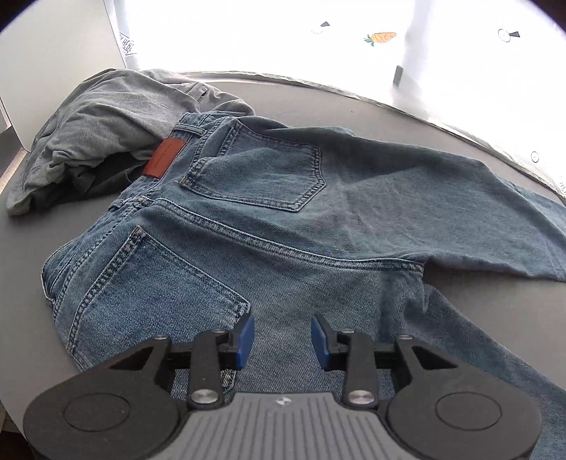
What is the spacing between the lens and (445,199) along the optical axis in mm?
305

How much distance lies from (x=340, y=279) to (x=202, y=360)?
156 millimetres

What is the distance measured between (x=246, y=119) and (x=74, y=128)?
0.834 feet

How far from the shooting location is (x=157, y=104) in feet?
1.092

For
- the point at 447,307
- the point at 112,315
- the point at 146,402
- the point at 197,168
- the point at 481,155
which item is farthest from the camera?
the point at 481,155

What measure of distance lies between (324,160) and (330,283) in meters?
0.181

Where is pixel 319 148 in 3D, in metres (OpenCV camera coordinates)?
(0.049, -0.143, 0.324)

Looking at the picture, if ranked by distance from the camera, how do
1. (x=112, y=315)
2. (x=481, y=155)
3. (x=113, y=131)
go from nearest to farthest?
(x=112, y=315) < (x=113, y=131) < (x=481, y=155)

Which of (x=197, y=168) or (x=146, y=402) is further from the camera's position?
(x=197, y=168)

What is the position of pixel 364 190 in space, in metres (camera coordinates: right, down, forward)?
(0.097, -0.080, 0.295)

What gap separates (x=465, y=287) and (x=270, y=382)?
0.725 feet

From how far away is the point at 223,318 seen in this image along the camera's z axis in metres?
0.192

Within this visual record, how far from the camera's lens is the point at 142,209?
0.718 ft

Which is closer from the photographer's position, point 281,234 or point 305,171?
point 281,234

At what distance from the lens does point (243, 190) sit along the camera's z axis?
271mm

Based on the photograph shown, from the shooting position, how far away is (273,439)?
1.84 inches

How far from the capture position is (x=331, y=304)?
207 millimetres

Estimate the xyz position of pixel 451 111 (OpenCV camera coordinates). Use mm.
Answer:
(369, -317, 422)

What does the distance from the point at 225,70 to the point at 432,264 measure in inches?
25.99

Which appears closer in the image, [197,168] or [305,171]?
[197,168]

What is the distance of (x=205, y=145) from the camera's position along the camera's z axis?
11.62 inches

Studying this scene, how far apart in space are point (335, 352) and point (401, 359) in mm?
26

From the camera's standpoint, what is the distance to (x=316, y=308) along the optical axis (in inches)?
8.12
